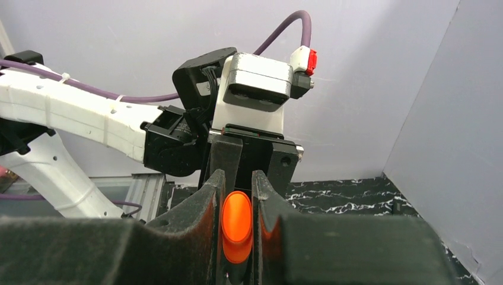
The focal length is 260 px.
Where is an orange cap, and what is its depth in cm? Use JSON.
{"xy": [236, 213], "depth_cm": 11.4}
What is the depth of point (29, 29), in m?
0.520
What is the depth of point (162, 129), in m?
0.278
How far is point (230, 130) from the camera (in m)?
0.186
